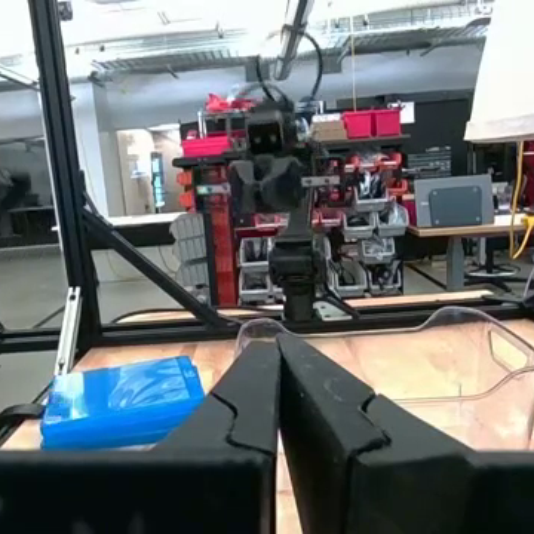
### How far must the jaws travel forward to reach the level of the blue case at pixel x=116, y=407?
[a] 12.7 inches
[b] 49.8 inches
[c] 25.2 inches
[a] 12.7 inches

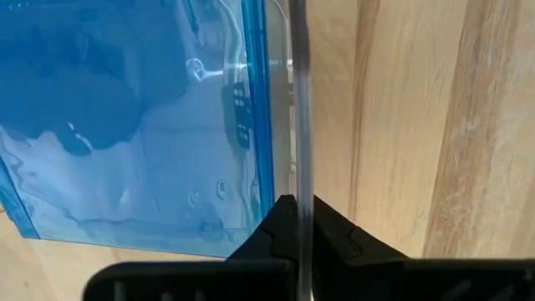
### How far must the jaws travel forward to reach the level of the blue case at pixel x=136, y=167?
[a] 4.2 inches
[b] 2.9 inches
[b] 2.9 inches

